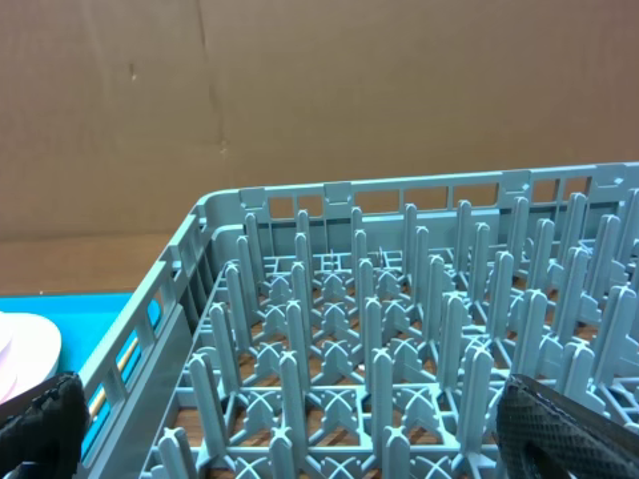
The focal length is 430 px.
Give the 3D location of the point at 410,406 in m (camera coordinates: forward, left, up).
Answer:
(0.281, -0.058, -0.107)

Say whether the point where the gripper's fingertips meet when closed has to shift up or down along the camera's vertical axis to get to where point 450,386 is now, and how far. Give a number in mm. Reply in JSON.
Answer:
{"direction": "down", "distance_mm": 70}

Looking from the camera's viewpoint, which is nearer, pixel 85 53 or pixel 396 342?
pixel 396 342

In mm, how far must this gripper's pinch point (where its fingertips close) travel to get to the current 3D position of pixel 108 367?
188

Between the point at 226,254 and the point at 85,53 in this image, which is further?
the point at 85,53

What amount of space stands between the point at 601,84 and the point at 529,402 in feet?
1.940

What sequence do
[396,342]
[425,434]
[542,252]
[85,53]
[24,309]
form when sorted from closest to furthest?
1. [425,434]
2. [396,342]
3. [542,252]
4. [24,309]
5. [85,53]

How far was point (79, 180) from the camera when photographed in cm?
60.8

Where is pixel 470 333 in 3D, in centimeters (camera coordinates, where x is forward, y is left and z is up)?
(37.5, -12.7, -8.0)

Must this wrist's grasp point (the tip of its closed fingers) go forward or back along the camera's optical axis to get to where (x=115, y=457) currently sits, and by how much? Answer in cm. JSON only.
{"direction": "forward", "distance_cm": 13.7}

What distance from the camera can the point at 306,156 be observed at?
1.928ft

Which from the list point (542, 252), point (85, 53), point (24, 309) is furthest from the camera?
point (85, 53)

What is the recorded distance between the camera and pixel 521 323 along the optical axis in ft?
0.977

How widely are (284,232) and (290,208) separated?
3.3 centimetres

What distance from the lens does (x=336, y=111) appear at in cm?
56.0

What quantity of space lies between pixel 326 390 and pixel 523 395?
237mm

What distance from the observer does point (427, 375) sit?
1.090ft

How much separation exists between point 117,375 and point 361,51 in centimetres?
45.0

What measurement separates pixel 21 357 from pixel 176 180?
321mm

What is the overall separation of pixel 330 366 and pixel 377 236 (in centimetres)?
18.7

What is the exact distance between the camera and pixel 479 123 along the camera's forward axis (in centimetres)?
56.6

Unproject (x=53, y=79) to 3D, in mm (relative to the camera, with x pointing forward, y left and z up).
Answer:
(544, 351, 212)

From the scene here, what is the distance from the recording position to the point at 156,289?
315mm

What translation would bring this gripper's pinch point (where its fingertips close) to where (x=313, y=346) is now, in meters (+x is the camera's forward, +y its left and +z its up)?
(0.274, -0.001, -0.057)

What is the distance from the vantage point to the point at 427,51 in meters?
0.528

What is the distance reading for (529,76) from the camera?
0.541 meters

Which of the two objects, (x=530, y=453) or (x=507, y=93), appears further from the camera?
(x=507, y=93)
